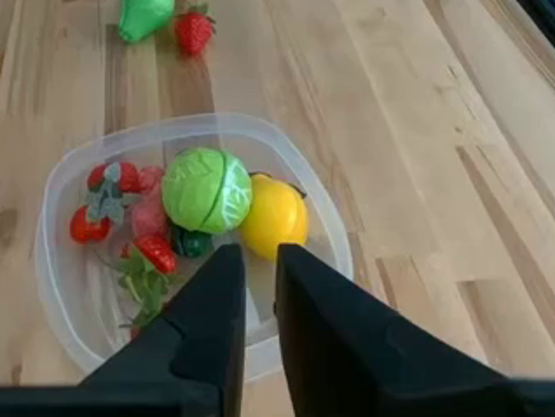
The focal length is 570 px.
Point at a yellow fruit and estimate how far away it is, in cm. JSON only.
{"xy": [274, 224], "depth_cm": 34.8}
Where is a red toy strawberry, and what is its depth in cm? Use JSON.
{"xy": [192, 23], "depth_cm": 50.6}
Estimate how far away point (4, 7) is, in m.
0.574
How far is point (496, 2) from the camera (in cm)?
58.6
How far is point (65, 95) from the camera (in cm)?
48.6
